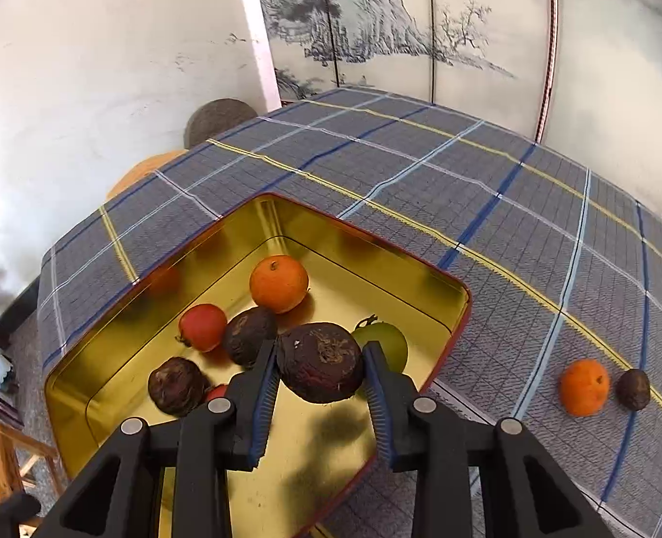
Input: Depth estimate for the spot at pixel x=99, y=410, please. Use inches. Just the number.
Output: 6.2
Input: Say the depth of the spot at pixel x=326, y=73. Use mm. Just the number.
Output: 1206
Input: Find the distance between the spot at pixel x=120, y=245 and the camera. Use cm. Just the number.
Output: 28.8
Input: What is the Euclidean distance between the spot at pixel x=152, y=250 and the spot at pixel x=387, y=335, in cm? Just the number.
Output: 25.4
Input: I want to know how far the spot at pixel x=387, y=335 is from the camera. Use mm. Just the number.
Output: 152
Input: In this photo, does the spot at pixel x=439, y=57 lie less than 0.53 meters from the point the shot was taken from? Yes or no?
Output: no
